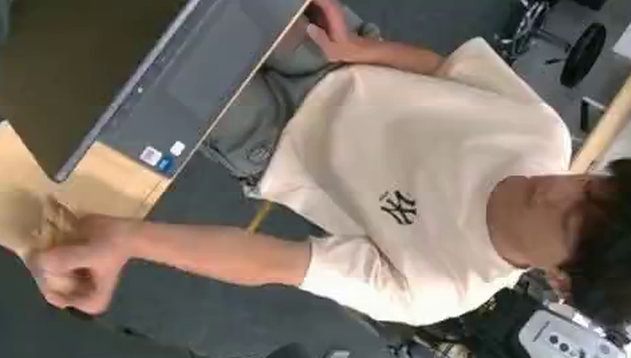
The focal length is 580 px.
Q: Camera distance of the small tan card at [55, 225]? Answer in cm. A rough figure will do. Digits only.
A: 63
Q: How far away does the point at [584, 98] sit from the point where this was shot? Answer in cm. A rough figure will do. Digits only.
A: 273
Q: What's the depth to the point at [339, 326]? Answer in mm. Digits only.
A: 3387
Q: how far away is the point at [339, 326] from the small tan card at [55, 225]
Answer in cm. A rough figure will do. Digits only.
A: 291
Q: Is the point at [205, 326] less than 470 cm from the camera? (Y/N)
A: Y.
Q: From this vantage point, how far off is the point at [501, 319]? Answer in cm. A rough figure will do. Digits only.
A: 201
